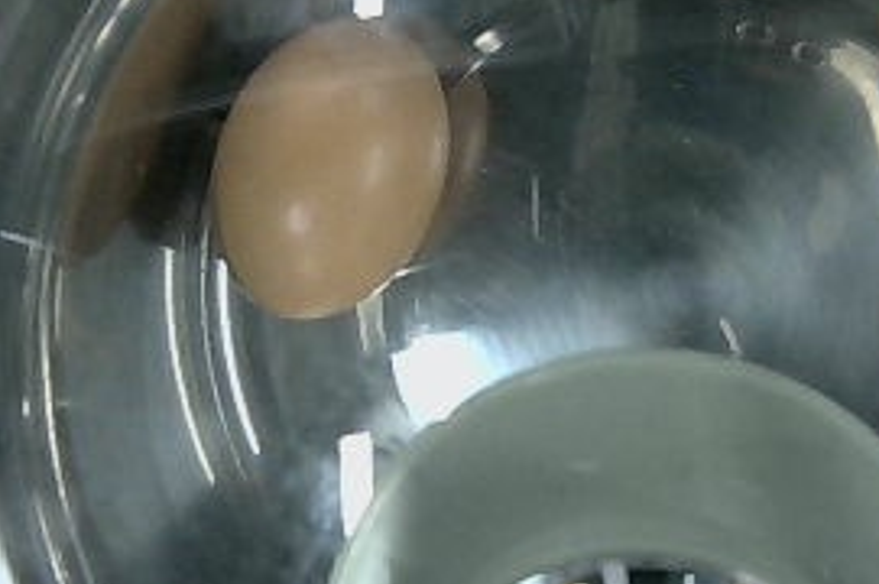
Wider than 1 inch? I mean the egg located at [329, 176].
(A) No
(B) Yes
=> (B) Yes
